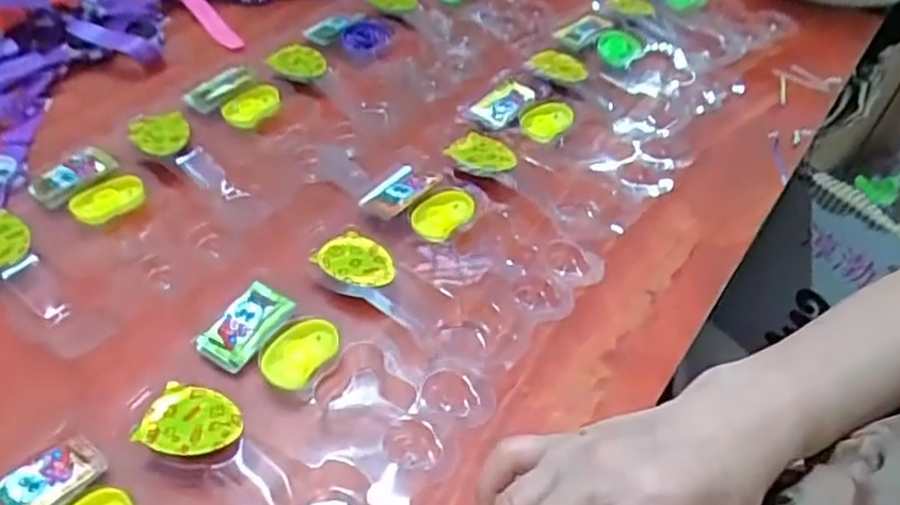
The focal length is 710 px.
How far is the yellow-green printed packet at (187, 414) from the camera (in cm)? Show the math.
Edge pixels: (133, 430), (243, 430)
Physical size ≈ 5.7 cm
Apparent size = 243 − 133 = 110 px
Depth = focal length × physical size / apparent size = 710 × 5.7 / 110 = 36.8 cm
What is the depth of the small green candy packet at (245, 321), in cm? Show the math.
Edge pixels: (210, 361), (280, 292)
Physical size ≈ 5.8 cm
Apparent size = √((280 − 210)² + (361 − 292)²) = 98 px
Depth = focal length × physical size / apparent size = 710 × 5.8 / 98 = 42.0 cm
